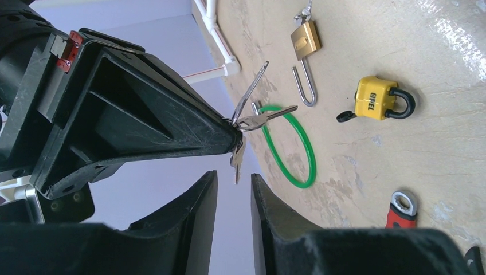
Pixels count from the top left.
If the wrist turned the camera away from the red-handled wrench at pixel column 402, row 213, would it be turning left or right?
Left

Quick one: tapping the red-handled wrench at pixel column 402, row 213 to move it farther from the brass padlock at pixel column 304, row 36. right or left side, as seen in the image?
Left

Suppose someone mistakenly exchanged the positions of the brass padlock at pixel column 304, row 36 and the small yellow padlock at pixel column 379, row 91. Would the small yellow padlock at pixel column 379, row 91 end up on the left or right of the brass padlock at pixel column 304, row 36 from this camera's view?
Left

If someone said the small yellow padlock at pixel column 379, row 91 is nearer the camera than the small key at pixel column 255, row 121, would they be wrong or right?
Wrong

With x increasing to the right across the image, is the x-coordinate of the small yellow padlock at pixel column 379, row 91 greater than that of the small key at pixel column 255, row 121?
Yes

If the gripper ignored the item closer to the image's bottom edge, which of the small yellow padlock at pixel column 379, row 91 or the brass padlock at pixel column 304, row 36 would it pick?
The brass padlock

